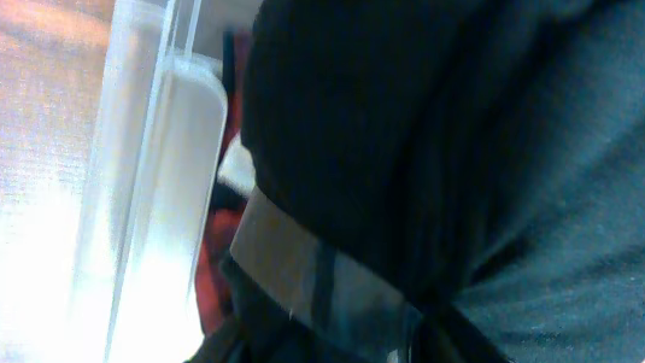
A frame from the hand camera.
Between the surface at column 429, row 357 and the surface at column 229, row 35, the lens is nearest to the surface at column 429, row 357.
distance from the surface at column 24, row 229 to the surface at column 9, row 186 is roughly 2.2 centimeters
The distance from the camera to the surface at column 9, row 186 is 18.1 centimeters.
In this image, the depth of the surface at column 210, row 44 is roughly 19.4 centimeters.
The range from the camera to the surface at column 24, row 229 is 18.8 centimeters.
The distance from the camera to the surface at column 70, row 217 is 19.4 centimeters.
